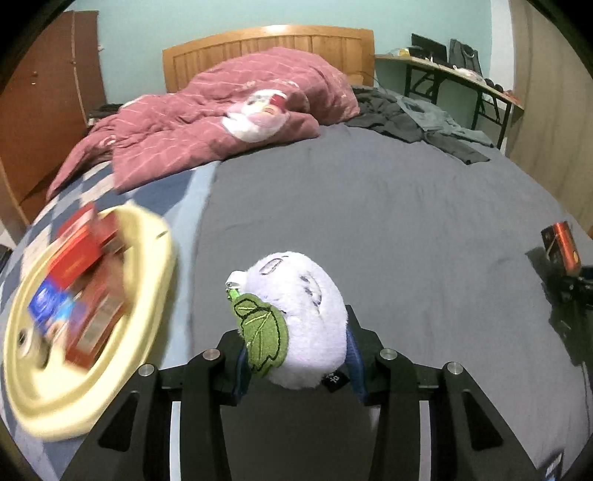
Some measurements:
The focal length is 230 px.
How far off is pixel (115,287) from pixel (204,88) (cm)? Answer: I get 51.9 cm.
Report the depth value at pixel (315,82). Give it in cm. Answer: 37.4 cm from the camera.
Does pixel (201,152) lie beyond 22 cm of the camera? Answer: Yes.
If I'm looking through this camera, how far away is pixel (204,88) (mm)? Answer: It's roughly 415 mm from the lens.
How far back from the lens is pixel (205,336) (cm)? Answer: It's 14.7 cm away.
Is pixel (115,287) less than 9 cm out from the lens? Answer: No.
